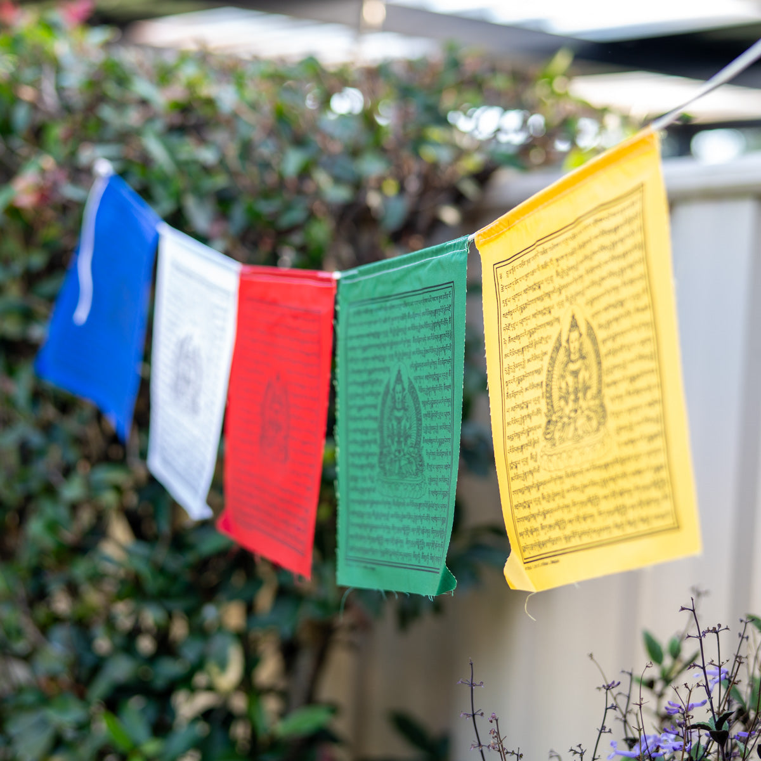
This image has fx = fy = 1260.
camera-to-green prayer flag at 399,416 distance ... 30.0 in
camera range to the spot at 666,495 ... 25.8 in
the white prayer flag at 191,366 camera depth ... 39.4 in
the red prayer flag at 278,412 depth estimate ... 34.9 in
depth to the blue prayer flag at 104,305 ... 46.3 in
